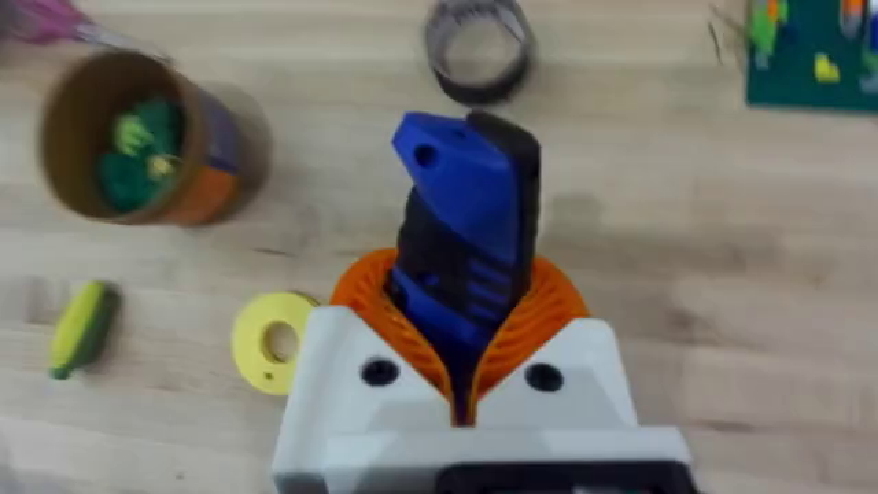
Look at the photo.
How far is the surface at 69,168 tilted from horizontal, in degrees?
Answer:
79
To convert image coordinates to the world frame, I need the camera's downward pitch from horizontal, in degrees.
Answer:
79
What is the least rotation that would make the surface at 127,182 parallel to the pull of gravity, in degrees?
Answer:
87
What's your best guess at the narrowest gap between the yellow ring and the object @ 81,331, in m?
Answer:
0.131
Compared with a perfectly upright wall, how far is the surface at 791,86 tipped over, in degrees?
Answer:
86
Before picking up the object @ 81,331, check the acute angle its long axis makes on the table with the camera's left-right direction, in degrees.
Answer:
83
